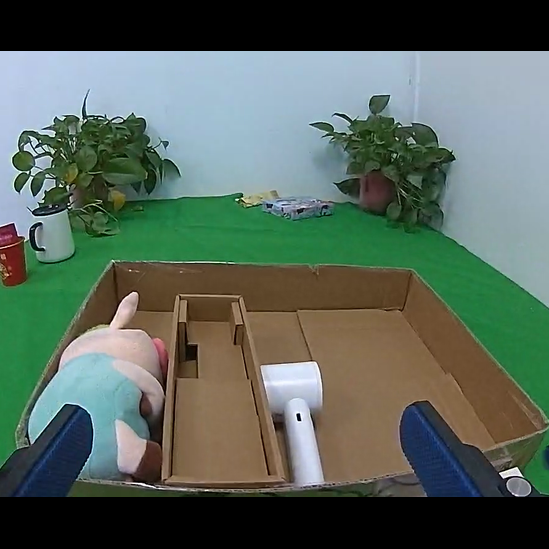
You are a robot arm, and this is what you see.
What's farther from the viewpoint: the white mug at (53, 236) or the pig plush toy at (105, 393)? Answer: The white mug
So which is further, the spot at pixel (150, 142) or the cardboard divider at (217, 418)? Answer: The spot at pixel (150, 142)
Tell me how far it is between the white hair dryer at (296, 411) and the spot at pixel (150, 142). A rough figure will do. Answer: 112cm
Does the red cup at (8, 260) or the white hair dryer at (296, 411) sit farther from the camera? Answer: The red cup
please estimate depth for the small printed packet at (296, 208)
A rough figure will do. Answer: 109cm
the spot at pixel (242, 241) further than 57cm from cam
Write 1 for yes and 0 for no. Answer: 1
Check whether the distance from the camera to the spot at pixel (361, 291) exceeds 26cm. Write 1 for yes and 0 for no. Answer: 1
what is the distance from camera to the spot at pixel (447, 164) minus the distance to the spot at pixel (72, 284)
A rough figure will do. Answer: 46cm
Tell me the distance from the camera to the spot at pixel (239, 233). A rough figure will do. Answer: 93cm
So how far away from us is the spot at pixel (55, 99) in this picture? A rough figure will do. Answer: 105cm
